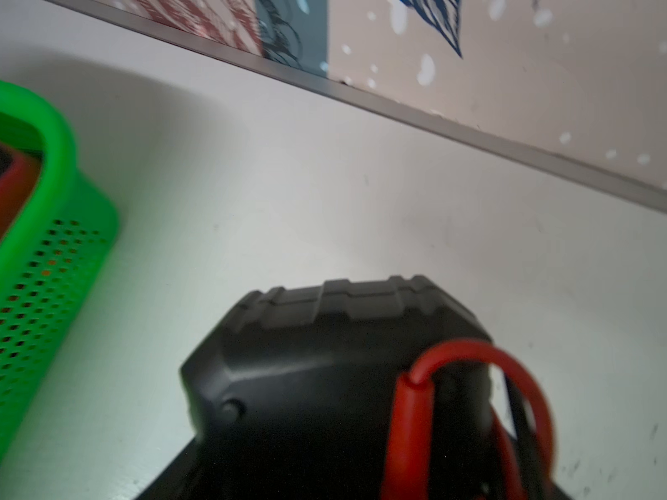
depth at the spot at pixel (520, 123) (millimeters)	298
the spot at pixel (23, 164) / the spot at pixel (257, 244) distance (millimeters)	163
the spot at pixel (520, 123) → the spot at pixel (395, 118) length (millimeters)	139
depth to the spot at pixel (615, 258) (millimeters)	250
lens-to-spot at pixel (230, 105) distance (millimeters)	313
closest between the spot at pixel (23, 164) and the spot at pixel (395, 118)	spot at pixel (23, 164)
